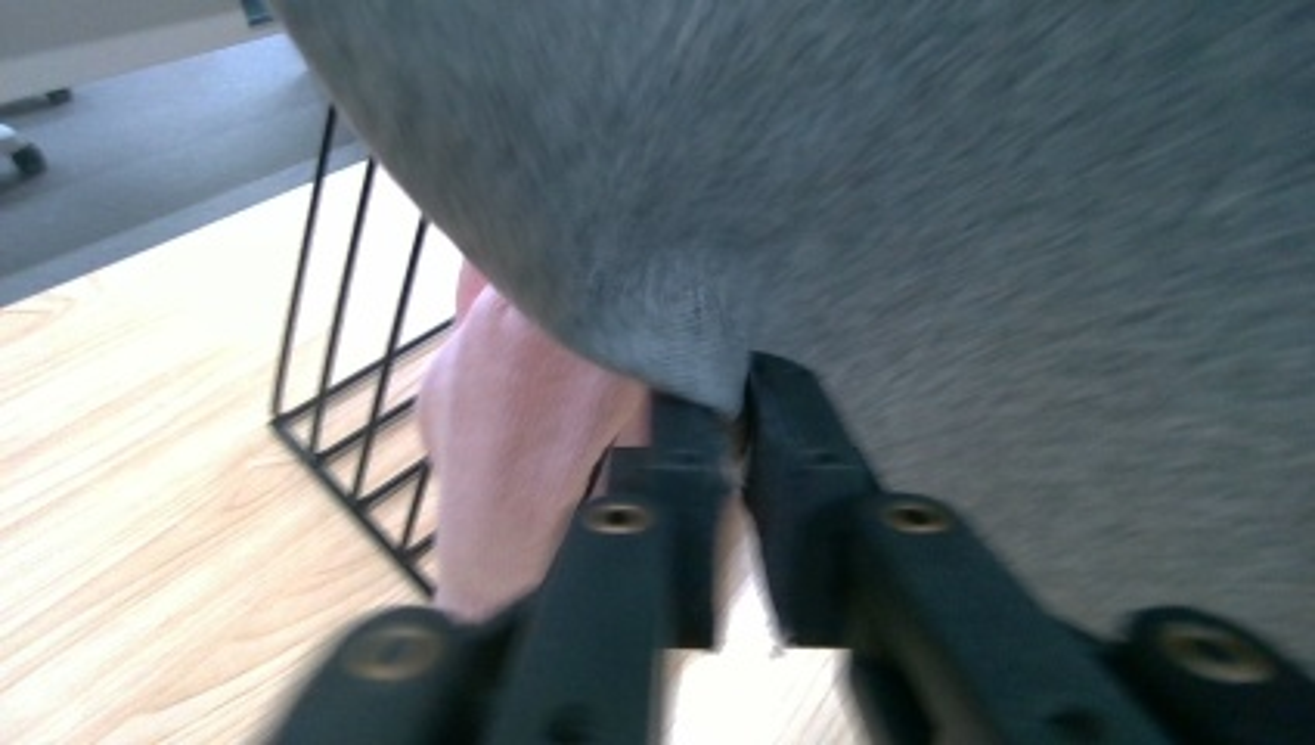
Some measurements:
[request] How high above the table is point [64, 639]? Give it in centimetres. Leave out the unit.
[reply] 0.0
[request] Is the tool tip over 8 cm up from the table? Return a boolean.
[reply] true
